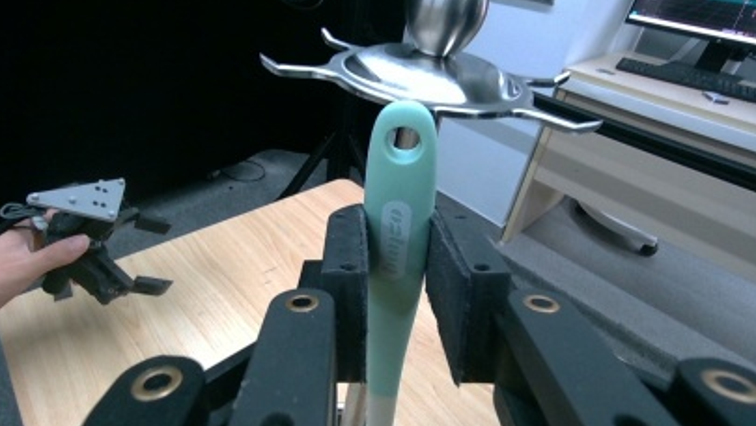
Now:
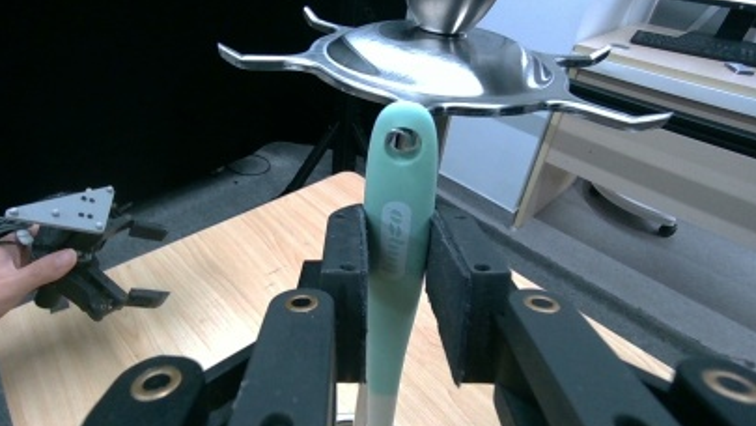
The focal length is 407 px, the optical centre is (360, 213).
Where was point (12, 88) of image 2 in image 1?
[16, 86]
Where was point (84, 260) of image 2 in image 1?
[94, 247]
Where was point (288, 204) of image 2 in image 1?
[285, 207]
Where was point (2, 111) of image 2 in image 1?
[5, 107]
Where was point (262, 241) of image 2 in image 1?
[259, 242]
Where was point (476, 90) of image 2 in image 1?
[460, 99]
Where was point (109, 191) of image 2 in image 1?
[120, 183]
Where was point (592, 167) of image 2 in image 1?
[578, 185]
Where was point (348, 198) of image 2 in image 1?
[343, 204]
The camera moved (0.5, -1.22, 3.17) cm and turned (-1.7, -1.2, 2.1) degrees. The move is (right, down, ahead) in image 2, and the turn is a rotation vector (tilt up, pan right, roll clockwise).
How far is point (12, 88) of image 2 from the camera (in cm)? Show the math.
In image 1: (16, 86)
Lens distortion: small
Without the rotation = (16, 86) rotated by (1.7, 1.2, -2.1) degrees = (23, 87)
Disparity in x = 23 - 12 = 11 px
Pixels from centre = 23 - 360 = -337 px
Depth = (focal length · move right - pixels from centre · move ahead) / disparity = (407 · 0.5 - (-337) · 3.17) / 11 = (203.5 - (-1068.29)) / 11 = 1271.79 / 11 = 115.6 cm
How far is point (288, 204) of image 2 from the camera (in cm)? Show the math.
In image 1: (285, 207)
Lens distortion: small
Without the rotation = (285, 207) rotated by (1.7, 1.2, -2.1) degrees = (293, 198)
Disparity in y = 198 - 204 = -6 px, too small to triangulate
Depth by eye ≈ 71.8 cm
